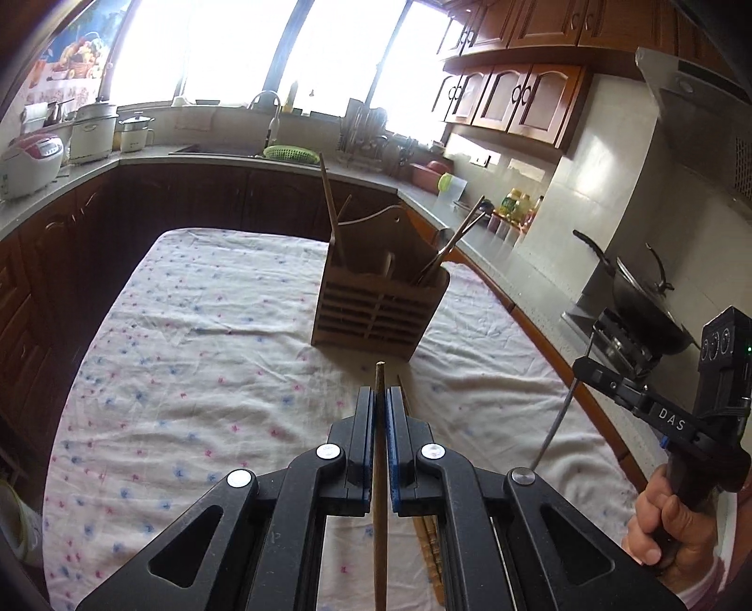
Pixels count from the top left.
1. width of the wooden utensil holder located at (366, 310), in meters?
Approximately 0.144 meters.
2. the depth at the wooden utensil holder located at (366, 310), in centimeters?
Its depth is about 34.9 centimeters.
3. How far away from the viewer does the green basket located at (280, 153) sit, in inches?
That's 45.3 inches.
